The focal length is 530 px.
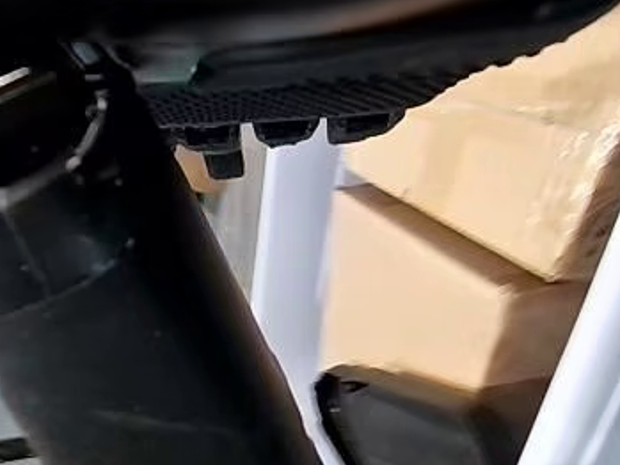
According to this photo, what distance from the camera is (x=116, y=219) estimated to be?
0.058m

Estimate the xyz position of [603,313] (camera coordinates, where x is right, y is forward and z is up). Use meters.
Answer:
(0.121, 0.246, -0.034)

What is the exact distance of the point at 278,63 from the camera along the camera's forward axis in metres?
0.063

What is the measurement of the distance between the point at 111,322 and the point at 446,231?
1.358 feet

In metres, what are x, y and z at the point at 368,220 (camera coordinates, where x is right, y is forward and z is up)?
(0.049, 0.487, 0.010)

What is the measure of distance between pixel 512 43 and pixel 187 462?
0.067 metres

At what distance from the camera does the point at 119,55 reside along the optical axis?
58 millimetres

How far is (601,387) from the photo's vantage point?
260mm

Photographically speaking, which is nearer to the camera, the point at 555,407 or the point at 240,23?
the point at 240,23

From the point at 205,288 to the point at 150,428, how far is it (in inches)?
0.80

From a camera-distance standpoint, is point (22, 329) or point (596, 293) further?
point (596, 293)

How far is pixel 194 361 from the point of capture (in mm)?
67

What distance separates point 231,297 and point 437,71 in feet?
0.131

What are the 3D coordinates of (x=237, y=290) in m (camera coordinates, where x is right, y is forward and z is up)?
(-0.011, 0.076, -0.008)

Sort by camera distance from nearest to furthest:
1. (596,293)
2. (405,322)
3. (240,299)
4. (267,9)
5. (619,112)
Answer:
(267,9), (240,299), (596,293), (619,112), (405,322)

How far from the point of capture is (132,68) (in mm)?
62

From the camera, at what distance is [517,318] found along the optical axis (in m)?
0.397

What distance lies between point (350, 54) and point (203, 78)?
18 millimetres

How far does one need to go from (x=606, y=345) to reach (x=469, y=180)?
182 mm

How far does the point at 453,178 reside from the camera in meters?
0.422

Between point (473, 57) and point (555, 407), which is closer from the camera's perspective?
point (473, 57)

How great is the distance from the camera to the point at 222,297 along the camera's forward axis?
0.233ft

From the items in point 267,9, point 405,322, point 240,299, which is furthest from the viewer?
point 405,322
